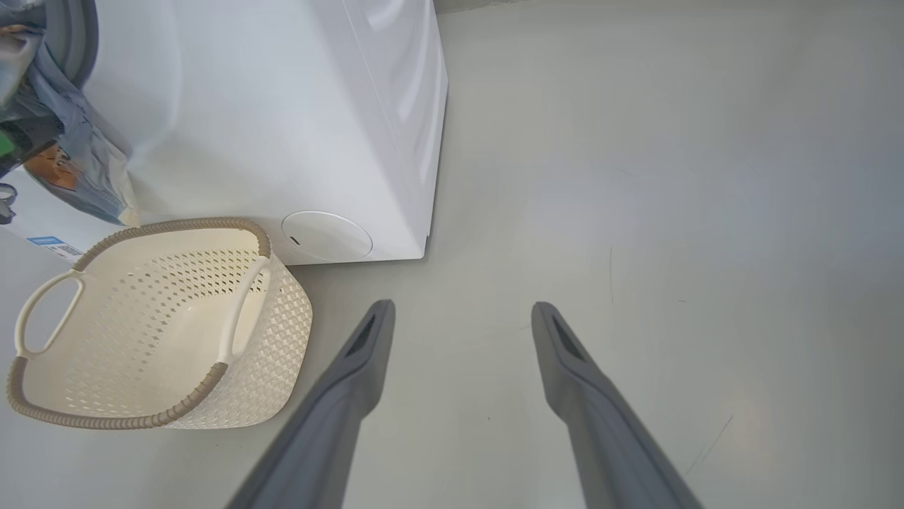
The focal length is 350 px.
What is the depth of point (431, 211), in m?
0.491
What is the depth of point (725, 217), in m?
0.412
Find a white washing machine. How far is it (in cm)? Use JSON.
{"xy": [282, 106], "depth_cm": 27.3}
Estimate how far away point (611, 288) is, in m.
0.395
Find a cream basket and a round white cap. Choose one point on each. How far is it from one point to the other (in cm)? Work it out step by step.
Cream basket: at (140, 420), depth ≈ 27.4 cm
Round white cap: at (326, 236), depth ≈ 42.6 cm
Difference across the image ≈ 18.8 cm
Depth difference = 42.6 - 27.4 = 15.2 cm
Straight-line distance = √(difference across the image² + depth difference²) = √(18.8² + 15.2²) = 24.2 cm
